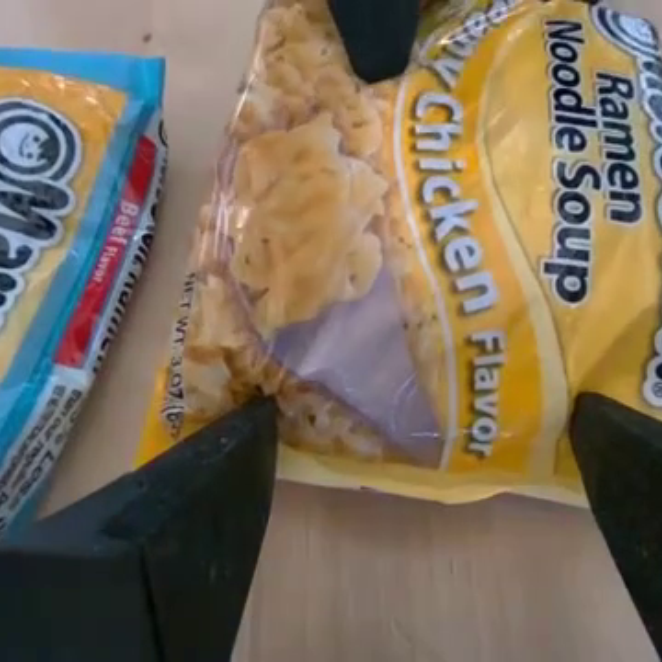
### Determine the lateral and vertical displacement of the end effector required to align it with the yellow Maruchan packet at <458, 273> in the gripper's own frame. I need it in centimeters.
Right by 0.4 cm, up by 2.8 cm

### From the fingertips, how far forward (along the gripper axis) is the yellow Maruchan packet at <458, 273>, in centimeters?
Roughly 0.9 cm

